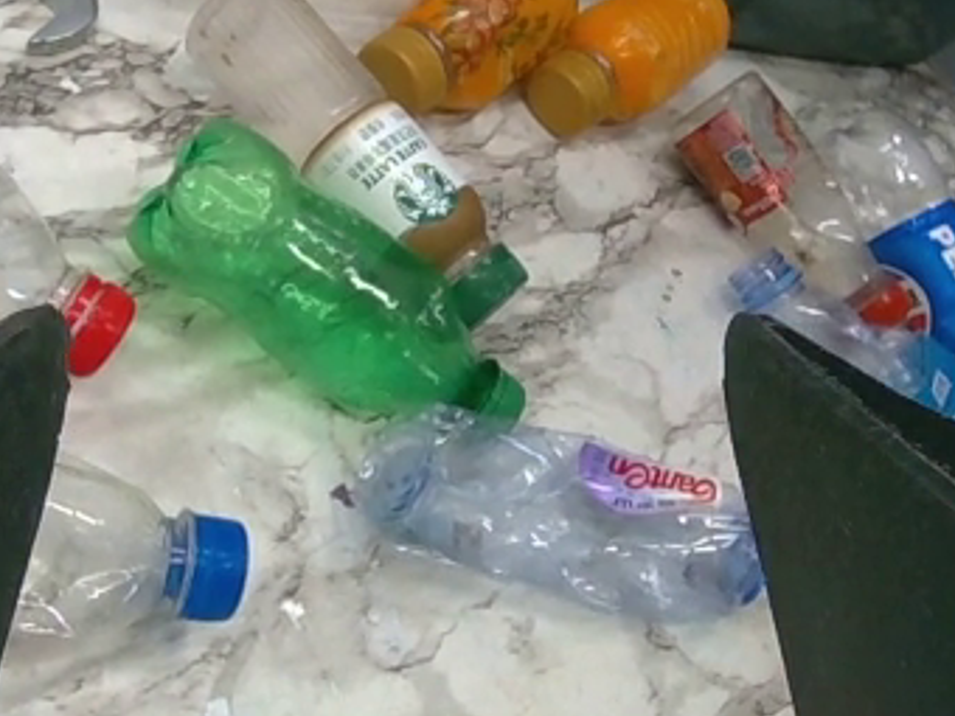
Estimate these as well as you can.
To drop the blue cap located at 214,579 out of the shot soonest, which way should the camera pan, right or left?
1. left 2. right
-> 2
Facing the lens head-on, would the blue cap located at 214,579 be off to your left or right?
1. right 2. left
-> 1
